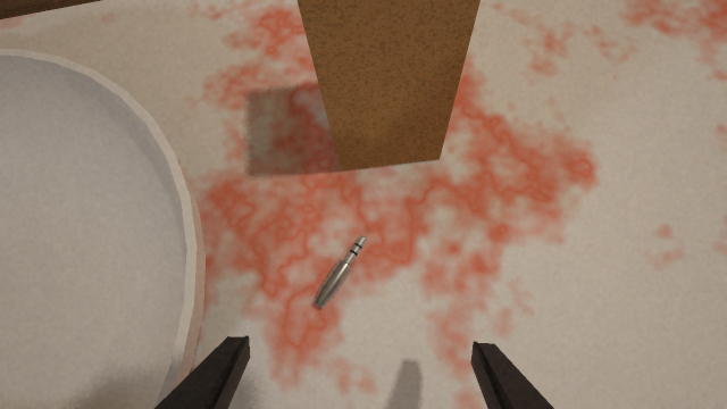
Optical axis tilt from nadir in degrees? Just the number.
21
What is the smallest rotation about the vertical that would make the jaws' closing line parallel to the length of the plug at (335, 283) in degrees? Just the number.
58
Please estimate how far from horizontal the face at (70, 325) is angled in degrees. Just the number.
0
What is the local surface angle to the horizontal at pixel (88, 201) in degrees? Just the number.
31
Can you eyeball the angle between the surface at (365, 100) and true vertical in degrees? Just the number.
0
